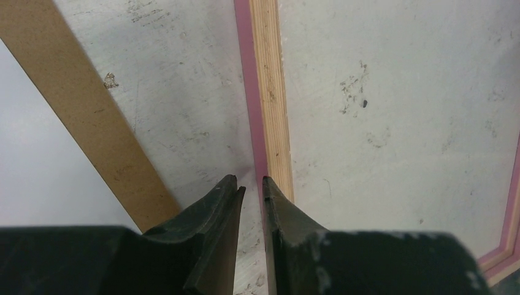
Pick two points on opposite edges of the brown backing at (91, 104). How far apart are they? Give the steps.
Physical size ~ 2.4 cm
Edge pixels: (63, 122), (108, 94)
Size in pixels = sqrt((108 - 63)**2 + (122 - 94)**2) = 53 px
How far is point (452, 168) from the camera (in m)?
0.26
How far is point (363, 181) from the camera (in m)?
0.21
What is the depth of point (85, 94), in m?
0.12
